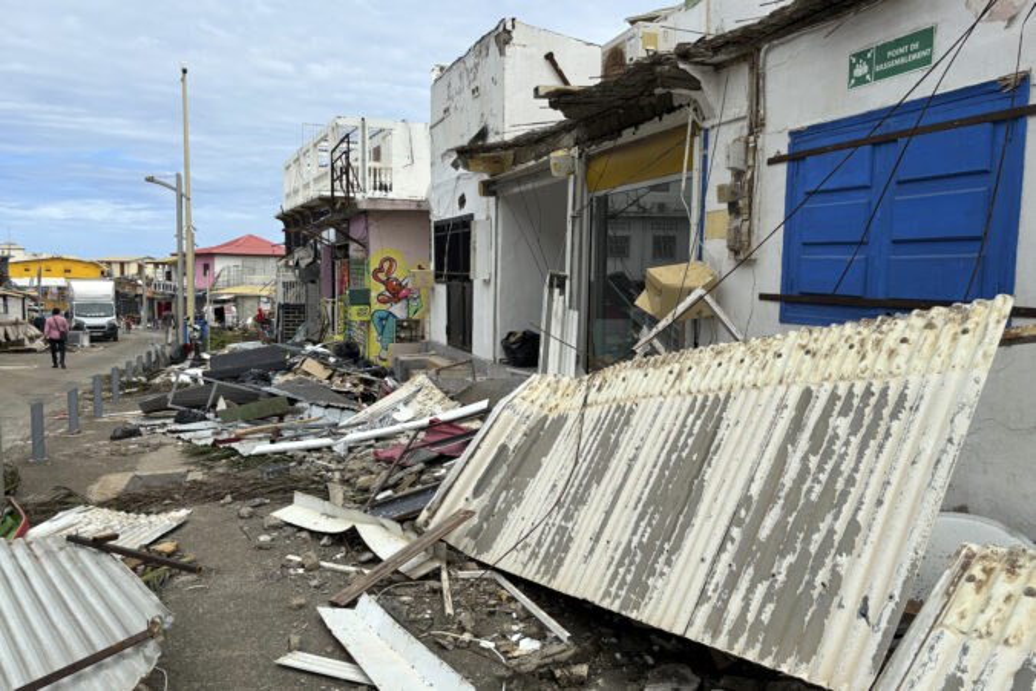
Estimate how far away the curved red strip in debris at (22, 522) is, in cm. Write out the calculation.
Endpoints: (14, 497), (15, 539)
Actual span: about 34.4 cm
Span in pixels = sqrt((15 - 14)^2 + (539 - 497)^2) = 42 px
Focal length: about 720 px
Distance = focal length * actual span / span in pixels = 720 * 34.4 / 42 = 589.7 cm
